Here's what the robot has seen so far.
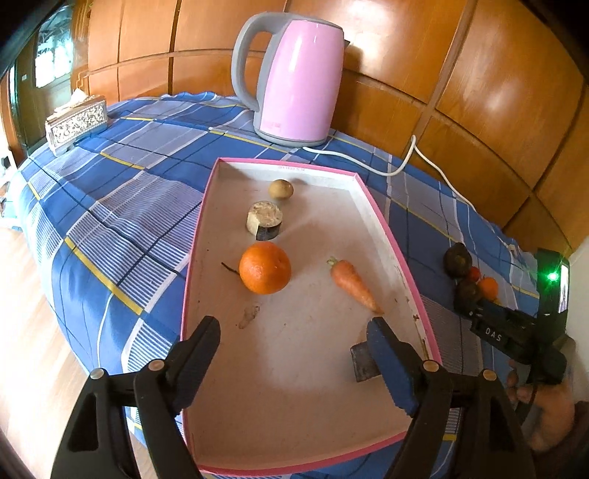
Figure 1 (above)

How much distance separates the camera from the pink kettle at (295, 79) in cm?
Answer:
27.1
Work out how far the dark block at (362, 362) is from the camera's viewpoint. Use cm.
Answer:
13.8
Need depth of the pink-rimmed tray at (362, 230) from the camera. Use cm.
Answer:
25.7
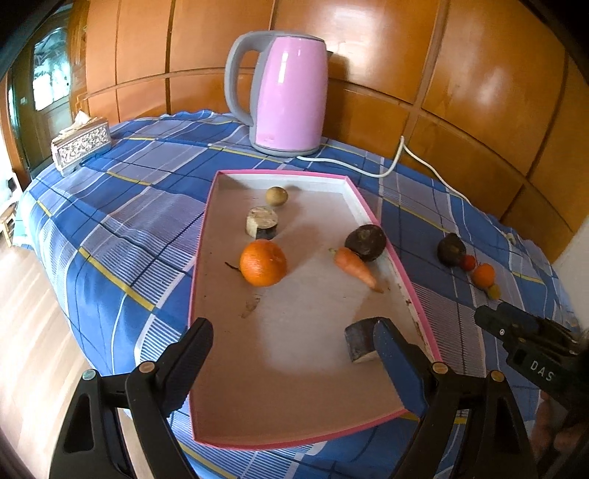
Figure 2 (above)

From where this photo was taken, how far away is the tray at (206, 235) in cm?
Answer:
21.1
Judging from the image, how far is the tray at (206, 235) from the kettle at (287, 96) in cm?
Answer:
27.7
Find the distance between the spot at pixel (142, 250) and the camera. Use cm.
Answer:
20.6
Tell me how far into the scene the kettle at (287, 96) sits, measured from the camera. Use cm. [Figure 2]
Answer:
31.0
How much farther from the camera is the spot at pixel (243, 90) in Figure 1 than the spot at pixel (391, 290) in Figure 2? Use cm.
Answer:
7.5
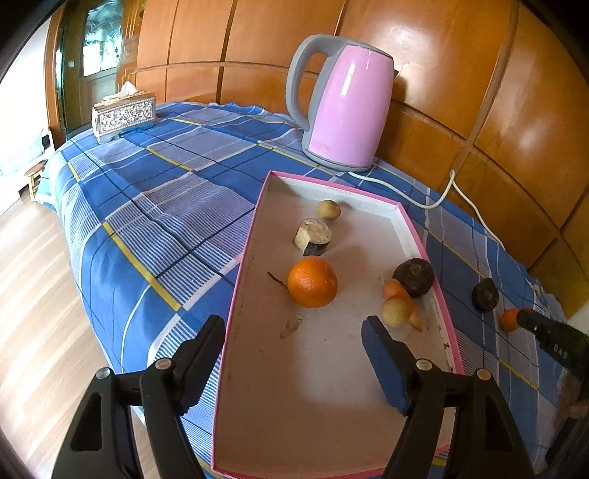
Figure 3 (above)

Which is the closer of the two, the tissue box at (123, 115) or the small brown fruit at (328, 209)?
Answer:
small brown fruit
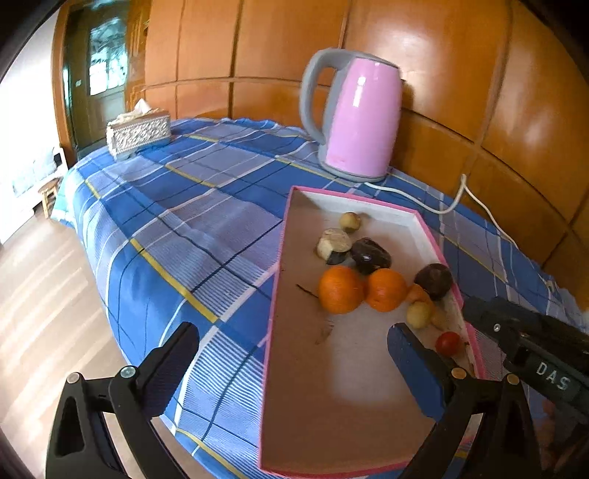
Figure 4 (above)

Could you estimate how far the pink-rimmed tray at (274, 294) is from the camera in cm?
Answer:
16.4
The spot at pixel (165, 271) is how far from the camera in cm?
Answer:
20.1
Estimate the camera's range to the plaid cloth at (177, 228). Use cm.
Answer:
24.7
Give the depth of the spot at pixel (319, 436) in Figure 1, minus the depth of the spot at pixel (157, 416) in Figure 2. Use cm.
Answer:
7.6
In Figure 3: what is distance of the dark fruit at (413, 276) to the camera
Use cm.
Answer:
19.8
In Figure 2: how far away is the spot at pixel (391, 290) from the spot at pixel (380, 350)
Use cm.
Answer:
12.9
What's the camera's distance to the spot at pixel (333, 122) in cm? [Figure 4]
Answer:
34.3
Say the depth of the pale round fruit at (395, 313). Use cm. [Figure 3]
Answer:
17.4
